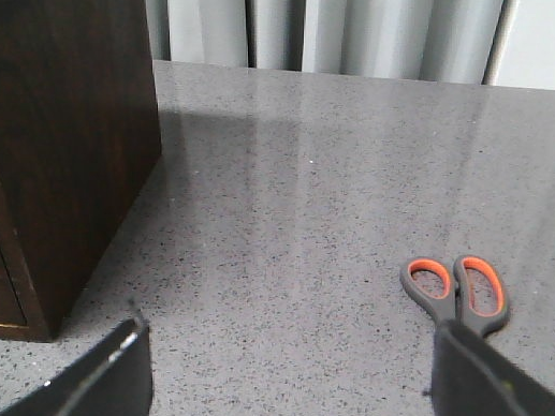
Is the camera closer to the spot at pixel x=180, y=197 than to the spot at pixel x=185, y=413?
no
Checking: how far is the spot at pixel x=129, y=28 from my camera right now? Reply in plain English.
Maybe 0.427 meters.
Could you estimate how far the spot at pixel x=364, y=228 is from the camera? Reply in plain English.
I'd say 0.458 meters.
